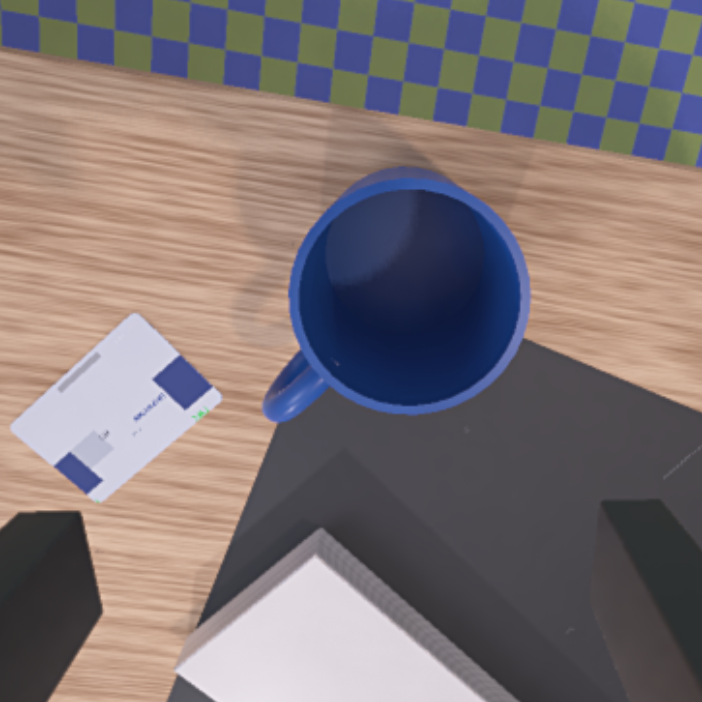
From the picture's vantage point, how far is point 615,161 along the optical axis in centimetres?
24.8

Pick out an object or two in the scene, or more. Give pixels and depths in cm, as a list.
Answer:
- card [117, 409]: 29.7 cm
- mug [403, 298]: 26.8 cm

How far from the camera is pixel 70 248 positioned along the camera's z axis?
27.5 centimetres

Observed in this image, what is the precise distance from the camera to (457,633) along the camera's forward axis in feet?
1.07

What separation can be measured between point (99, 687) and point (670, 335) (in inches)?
13.73

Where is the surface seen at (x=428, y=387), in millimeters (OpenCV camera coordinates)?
(27, 13, 209)

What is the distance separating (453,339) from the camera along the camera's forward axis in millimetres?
243

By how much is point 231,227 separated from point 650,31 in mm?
799

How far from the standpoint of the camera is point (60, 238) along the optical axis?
0.27 meters

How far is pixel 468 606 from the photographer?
12.67 inches

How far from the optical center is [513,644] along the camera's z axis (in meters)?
0.33

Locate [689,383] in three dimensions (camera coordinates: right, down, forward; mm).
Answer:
(157, 15, 276)

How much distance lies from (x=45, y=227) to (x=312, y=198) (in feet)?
0.36

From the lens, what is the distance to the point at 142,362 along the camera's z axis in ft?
0.95
